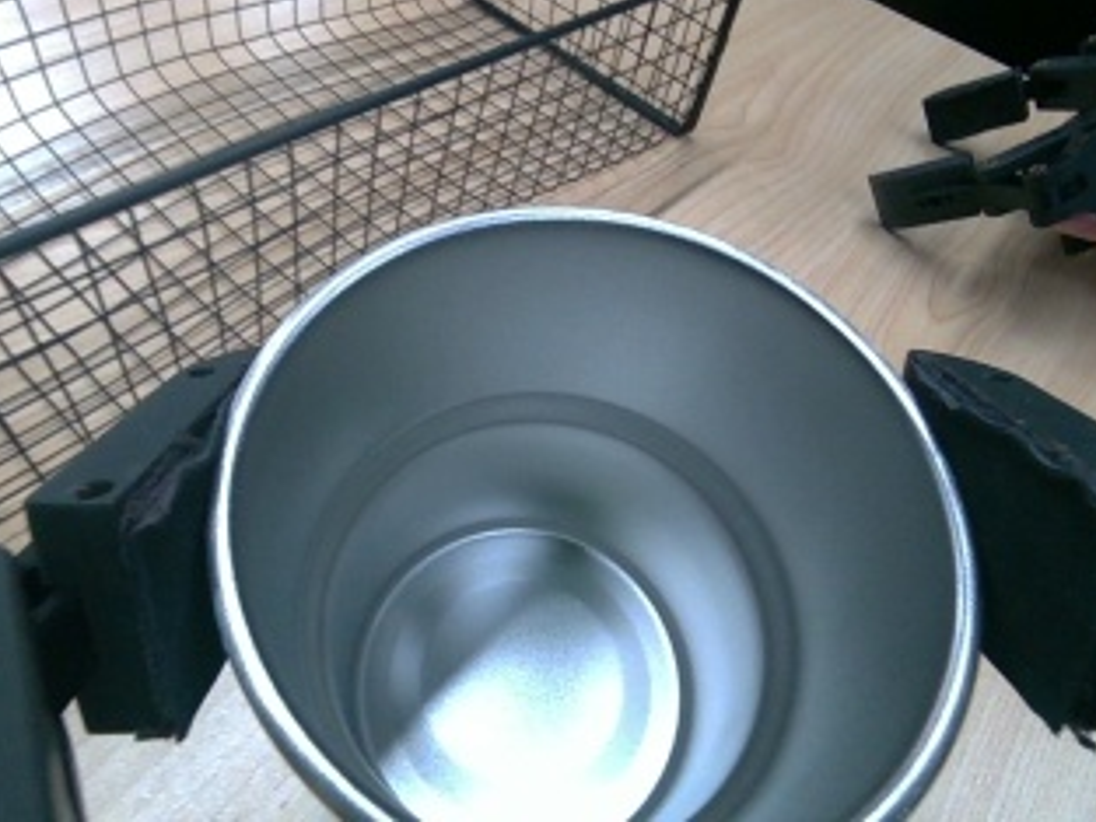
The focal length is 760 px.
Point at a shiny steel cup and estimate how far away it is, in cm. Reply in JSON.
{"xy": [590, 550], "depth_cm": 12.2}
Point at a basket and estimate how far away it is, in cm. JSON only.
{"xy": [106, 159], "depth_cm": 27.7}
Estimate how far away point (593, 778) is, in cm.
10.6
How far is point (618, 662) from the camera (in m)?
0.116
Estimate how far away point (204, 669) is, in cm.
7.9
